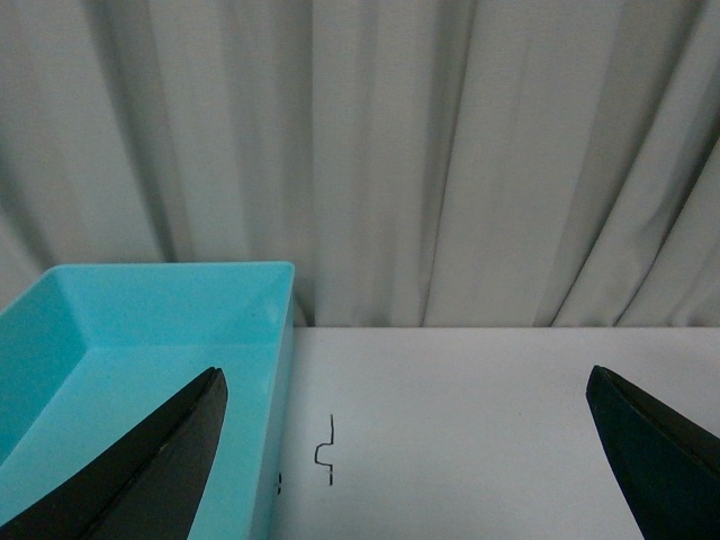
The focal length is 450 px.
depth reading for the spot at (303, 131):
408 millimetres
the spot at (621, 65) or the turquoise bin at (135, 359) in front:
the spot at (621, 65)
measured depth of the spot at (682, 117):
388 millimetres
